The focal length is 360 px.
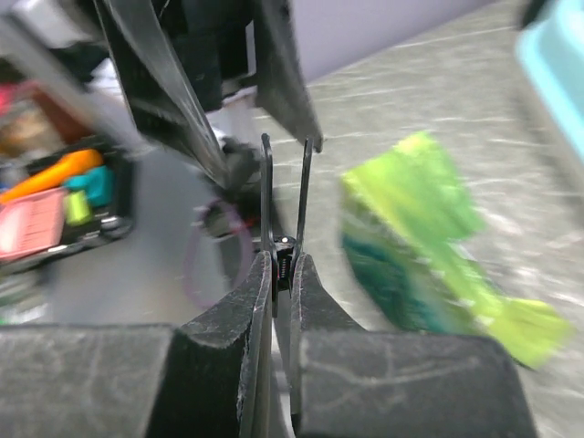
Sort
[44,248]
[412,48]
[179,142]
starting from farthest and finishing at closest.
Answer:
[412,48] > [44,248] > [179,142]

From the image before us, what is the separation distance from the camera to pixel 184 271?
2.038 ft

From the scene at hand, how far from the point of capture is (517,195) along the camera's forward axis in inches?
20.48

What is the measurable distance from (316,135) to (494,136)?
0.493 meters

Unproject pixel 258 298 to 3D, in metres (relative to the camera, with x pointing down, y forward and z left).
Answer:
(0.022, 0.094, 0.011)

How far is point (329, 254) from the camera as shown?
56.3 centimetres

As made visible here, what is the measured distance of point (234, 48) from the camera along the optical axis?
233 mm

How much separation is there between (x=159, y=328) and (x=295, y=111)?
19.5 centimetres

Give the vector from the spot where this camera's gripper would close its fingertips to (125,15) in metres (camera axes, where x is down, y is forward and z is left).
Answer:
(-0.112, 0.016, 0.075)

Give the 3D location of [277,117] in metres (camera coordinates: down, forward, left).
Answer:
(-0.065, 0.233, 0.014)

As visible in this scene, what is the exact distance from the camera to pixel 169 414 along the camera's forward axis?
34mm

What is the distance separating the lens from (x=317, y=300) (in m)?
0.093

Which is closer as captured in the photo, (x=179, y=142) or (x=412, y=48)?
(x=179, y=142)

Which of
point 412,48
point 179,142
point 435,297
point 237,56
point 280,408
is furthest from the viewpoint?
point 412,48

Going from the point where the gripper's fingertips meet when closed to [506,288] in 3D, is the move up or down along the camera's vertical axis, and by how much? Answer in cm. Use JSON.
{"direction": "down", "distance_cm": 7.5}

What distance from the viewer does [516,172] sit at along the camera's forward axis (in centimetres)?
53.9

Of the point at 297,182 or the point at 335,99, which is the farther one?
the point at 335,99

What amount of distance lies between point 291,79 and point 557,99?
0.442m

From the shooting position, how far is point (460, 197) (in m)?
0.364

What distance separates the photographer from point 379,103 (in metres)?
0.689

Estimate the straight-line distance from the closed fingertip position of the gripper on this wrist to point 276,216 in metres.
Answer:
0.479

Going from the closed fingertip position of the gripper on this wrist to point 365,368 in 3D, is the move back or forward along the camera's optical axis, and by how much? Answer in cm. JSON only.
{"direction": "back", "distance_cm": 11.8}

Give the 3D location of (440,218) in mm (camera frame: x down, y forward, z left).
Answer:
(1, 353, -140)

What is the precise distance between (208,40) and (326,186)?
43.1cm

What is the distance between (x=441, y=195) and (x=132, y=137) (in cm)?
70.6

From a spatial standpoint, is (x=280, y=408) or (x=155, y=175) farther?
(x=155, y=175)
